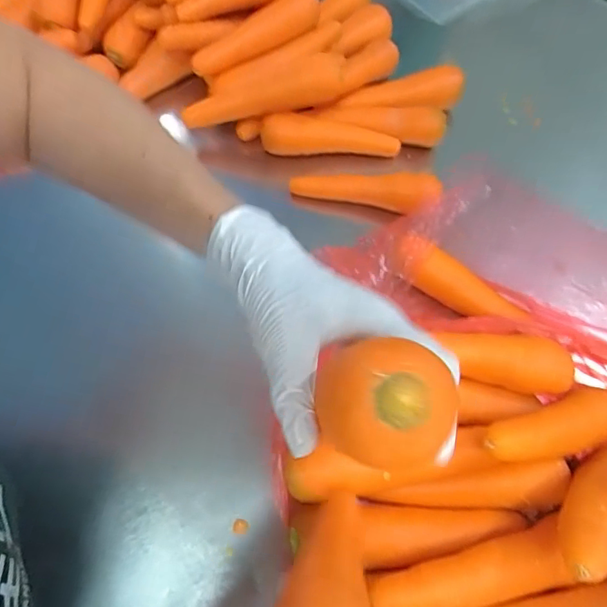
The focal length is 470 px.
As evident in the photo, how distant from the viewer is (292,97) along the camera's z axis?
0.544 meters

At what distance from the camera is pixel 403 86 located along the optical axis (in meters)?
0.615

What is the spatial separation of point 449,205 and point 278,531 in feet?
1.163

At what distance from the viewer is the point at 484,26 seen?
2.476 ft

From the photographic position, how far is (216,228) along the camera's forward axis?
10.27 inches

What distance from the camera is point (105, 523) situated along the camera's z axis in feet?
1.269

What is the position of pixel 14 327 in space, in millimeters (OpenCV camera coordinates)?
(-381, 32, 626)

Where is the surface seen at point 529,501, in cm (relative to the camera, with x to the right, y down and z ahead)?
(18.1, 15.8, 37.1)

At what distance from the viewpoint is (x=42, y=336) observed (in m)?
0.635

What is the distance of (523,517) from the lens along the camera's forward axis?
1.235 ft

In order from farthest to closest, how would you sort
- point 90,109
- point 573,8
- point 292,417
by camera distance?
point 573,8 → point 90,109 → point 292,417

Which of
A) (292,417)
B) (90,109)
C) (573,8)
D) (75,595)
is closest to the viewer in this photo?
(292,417)

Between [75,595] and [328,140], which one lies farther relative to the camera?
[328,140]

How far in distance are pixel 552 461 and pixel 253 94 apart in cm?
48.6

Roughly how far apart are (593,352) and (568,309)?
4.5 cm

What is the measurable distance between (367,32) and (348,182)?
0.268m

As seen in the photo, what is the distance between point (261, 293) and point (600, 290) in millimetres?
330

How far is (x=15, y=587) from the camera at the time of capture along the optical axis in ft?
0.852

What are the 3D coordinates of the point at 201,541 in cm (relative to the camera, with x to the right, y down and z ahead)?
(-8.4, 19.5, 38.3)

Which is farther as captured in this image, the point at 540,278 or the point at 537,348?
the point at 540,278

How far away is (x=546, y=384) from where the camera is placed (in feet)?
1.279

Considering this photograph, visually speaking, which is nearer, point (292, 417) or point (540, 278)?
point (292, 417)

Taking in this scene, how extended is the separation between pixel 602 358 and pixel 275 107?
43.5cm
